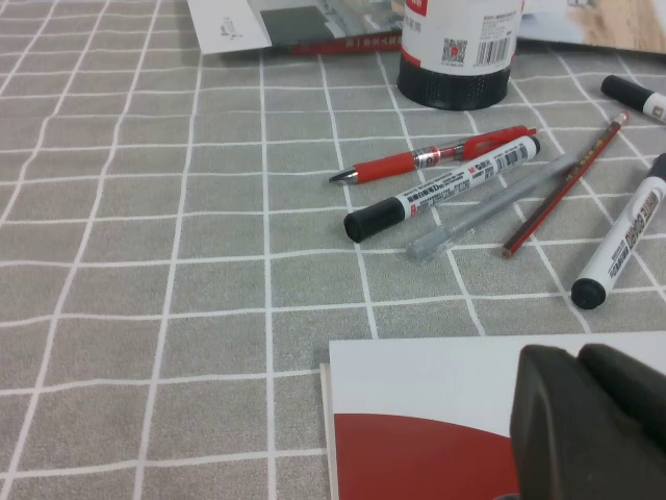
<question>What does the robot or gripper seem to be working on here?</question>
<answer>Possibly tidying up stationery</answer>
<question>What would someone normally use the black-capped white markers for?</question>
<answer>They are normally used for writing or drawing, typically on a whiteboard.</answer>
<question>Would you say the spot at column 347, row 240 lies more than 20 cm from where the camera is? Return a boolean.</question>
<answer>true</answer>
<question>How far is the white-and-red booklet at column 416, row 418 from where the picture was taken, in centimeters? No need to be exact. Leave out the unit.</question>
<answer>25</answer>
<question>Which is nearer in depth, the spot at column 532, row 228 or the holder at column 458, row 53?</question>
<answer>spot at column 532, row 228</answer>
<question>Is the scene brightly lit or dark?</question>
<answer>Fairly bright, even lighting</answer>
